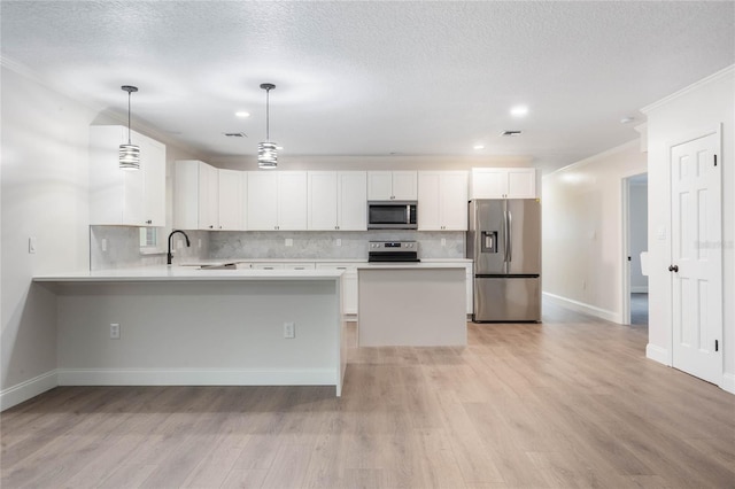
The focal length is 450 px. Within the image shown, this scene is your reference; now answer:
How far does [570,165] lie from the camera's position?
7.52 meters

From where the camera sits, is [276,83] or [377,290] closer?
[276,83]

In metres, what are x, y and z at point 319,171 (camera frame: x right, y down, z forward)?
(-0.70, -1.08, 6.66)

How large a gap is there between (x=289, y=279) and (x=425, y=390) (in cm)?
133

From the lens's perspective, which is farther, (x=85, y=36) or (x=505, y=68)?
(x=505, y=68)

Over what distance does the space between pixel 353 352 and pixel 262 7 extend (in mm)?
3295

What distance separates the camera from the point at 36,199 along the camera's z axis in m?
3.38

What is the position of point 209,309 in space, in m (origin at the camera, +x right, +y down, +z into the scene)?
(-1.27, 0.52, 3.62)

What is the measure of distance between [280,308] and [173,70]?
76.7 inches

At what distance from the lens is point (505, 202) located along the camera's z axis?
639cm

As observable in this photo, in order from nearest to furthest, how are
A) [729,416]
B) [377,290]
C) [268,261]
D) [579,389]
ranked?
[729,416], [579,389], [377,290], [268,261]

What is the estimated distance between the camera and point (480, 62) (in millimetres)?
3164

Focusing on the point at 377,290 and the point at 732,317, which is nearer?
the point at 732,317

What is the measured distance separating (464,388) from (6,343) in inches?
131

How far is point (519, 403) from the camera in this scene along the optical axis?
3.16 meters

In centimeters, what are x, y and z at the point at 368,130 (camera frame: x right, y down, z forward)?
(1, -130, 511)

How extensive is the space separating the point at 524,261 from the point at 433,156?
2008mm

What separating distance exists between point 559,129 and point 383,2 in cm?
333

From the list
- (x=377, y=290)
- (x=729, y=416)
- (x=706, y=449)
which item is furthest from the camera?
(x=377, y=290)

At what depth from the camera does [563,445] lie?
2496 millimetres

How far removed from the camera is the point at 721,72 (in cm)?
338

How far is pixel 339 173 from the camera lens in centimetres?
663

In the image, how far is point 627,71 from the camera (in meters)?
3.35
